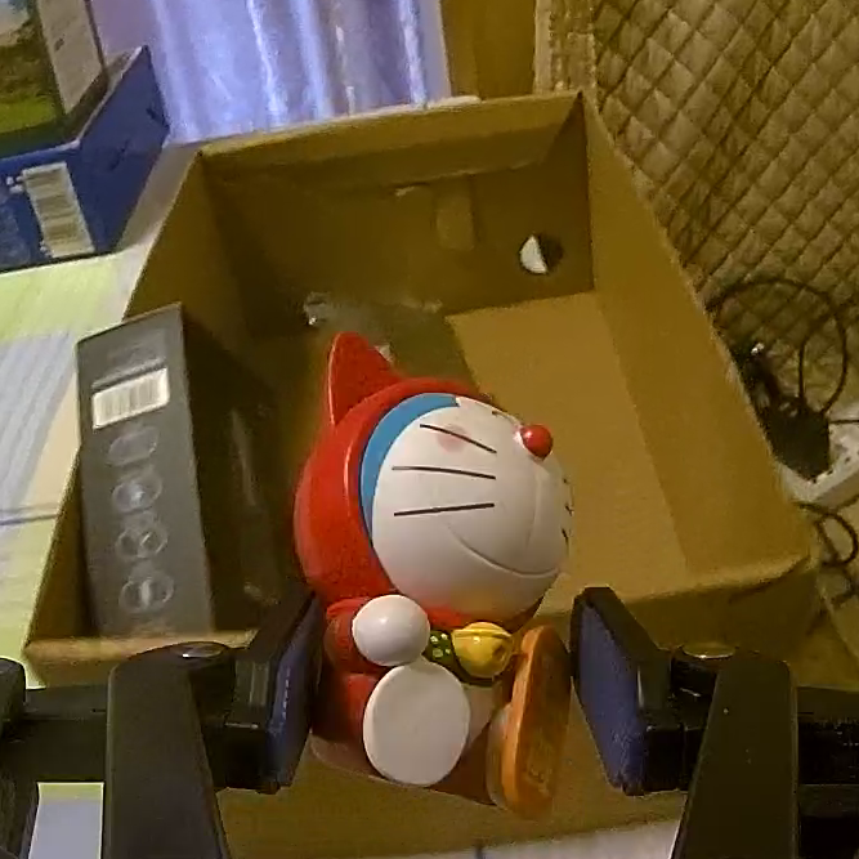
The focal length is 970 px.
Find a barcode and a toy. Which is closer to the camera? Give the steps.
Barcode: at (61, 222), depth: about 67.0 cm
Toy: at (433, 511), depth: about 12.6 cm
Depths: 12.6 < 67.0
Answer: toy
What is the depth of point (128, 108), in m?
0.753
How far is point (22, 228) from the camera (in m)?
0.671
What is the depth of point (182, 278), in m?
0.447
